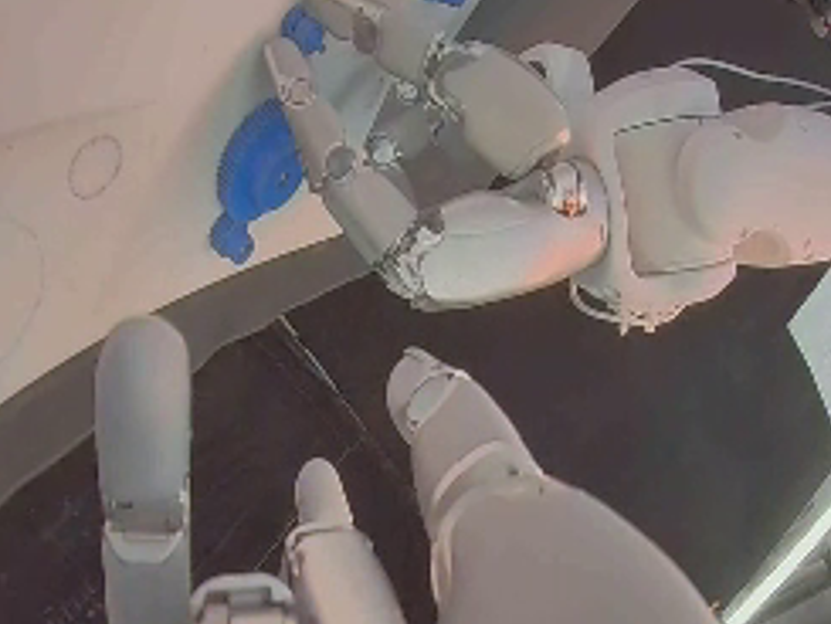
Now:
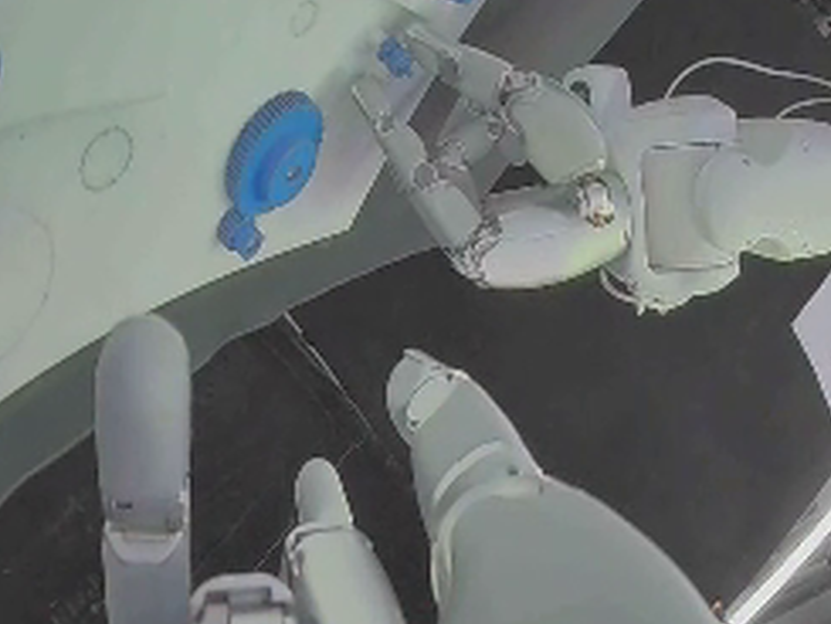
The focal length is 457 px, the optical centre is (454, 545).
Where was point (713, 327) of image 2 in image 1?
[708, 328]
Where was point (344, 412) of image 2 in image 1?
[340, 415]
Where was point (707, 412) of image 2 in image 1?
[703, 413]
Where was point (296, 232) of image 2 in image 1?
[290, 236]
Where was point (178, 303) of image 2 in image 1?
[171, 308]
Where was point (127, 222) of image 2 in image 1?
[117, 229]
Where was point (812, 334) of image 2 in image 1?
[808, 334]
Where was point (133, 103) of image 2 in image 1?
[122, 111]
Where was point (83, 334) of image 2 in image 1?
[76, 340]
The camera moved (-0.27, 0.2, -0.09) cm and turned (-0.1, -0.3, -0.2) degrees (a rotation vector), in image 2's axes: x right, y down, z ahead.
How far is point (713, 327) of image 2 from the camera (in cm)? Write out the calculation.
Same point in image 1: (708, 328)
Lens distortion: too large to triangulate
Depth by eye ~ 88.8 cm
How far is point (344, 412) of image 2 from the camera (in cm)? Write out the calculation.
Same point in image 1: (340, 415)
Lens distortion: too large to triangulate
Depth by eye ~ 94.0 cm
